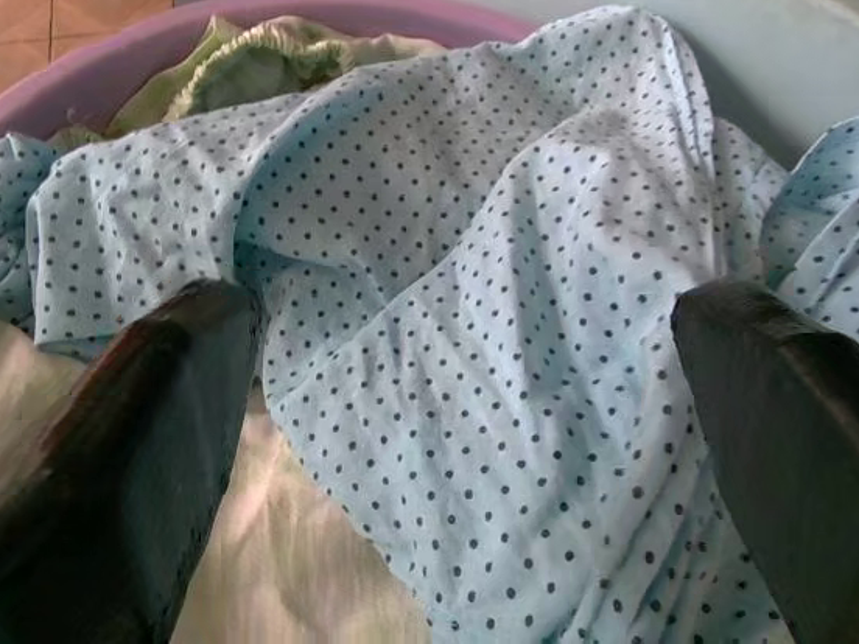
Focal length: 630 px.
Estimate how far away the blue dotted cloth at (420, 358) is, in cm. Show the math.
Real size ≈ 15.1 cm
Endpoints: (420, 59), (420, 599)
Size in the image = 599 − 59 = 540 px
Depth = focal length × real size ÷ size in the image = 630 × 15.1 ÷ 540 = 17.6 cm
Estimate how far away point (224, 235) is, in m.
0.153
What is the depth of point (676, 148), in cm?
19.3
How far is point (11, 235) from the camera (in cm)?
17.8
